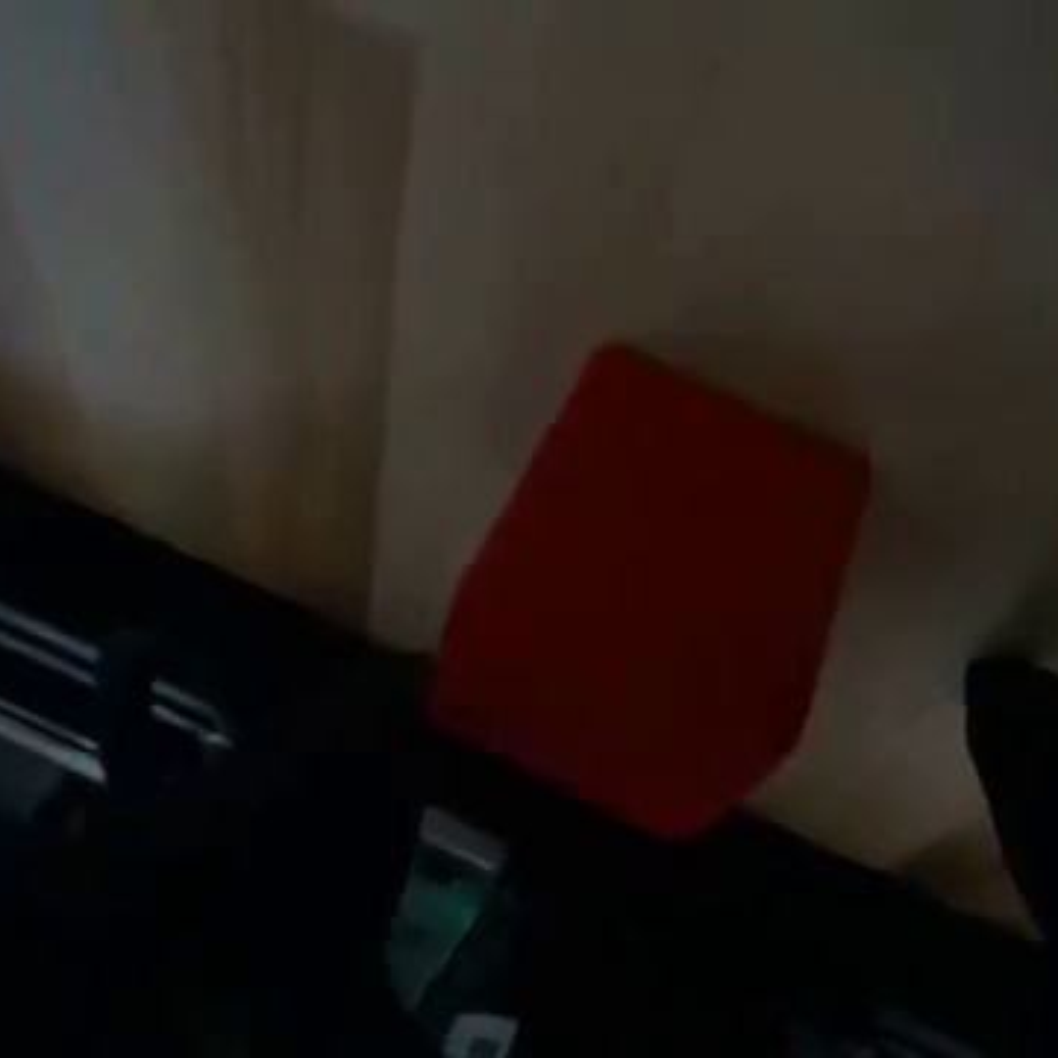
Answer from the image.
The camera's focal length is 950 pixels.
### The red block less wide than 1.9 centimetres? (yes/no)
no

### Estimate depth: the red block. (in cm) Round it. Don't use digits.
eight centimetres

